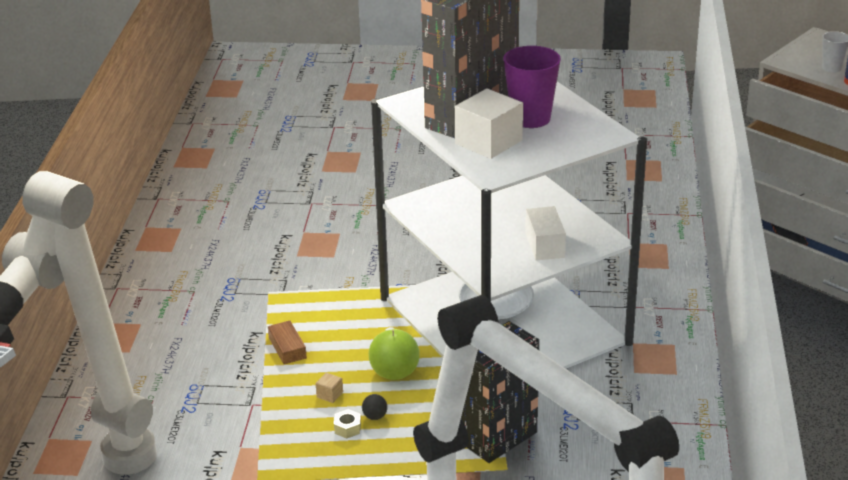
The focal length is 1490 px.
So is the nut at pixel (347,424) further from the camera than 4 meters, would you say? no
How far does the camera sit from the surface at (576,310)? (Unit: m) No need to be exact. 2.5 meters, roughly.
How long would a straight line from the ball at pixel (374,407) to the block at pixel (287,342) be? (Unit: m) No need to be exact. That's roughly 0.2 meters.
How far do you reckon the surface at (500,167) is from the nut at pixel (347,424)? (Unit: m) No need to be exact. I get 0.5 meters.
